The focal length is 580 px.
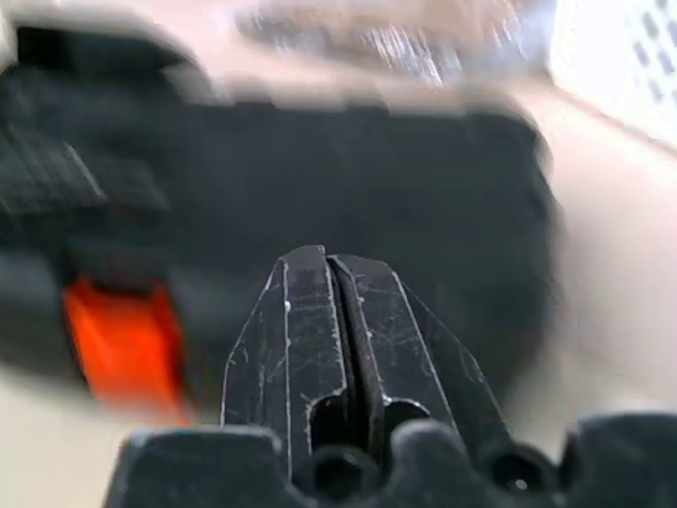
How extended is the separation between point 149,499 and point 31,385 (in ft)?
0.58

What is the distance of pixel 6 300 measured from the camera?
0.538 ft

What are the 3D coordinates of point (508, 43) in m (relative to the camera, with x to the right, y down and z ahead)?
(0.114, -0.142, 0.401)

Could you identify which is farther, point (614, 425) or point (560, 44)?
point (560, 44)

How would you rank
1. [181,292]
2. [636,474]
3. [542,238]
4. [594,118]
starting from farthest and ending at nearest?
[594,118] → [542,238] → [181,292] → [636,474]

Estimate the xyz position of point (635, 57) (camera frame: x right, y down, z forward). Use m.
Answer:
(0.154, -0.102, 0.315)

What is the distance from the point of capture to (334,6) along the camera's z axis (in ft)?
1.51

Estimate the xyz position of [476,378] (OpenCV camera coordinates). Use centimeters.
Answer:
(1.7, 1.5, 7.2)

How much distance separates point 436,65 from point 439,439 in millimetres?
354

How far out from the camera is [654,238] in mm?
303

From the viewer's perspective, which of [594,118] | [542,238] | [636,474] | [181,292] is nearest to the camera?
[636,474]

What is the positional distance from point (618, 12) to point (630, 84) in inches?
1.48

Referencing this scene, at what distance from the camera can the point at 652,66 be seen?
0.31 m

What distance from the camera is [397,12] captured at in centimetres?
43.3

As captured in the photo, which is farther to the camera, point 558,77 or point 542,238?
point 558,77

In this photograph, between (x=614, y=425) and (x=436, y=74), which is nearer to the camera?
(x=614, y=425)

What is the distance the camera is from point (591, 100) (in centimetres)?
34.7

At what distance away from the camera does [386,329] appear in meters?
0.07

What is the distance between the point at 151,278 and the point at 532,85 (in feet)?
0.99

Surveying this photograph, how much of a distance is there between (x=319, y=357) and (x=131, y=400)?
0.411 feet

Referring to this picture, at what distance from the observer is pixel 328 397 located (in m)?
0.06

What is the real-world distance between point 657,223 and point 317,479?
0.974ft

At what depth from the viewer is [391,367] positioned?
2.69 inches
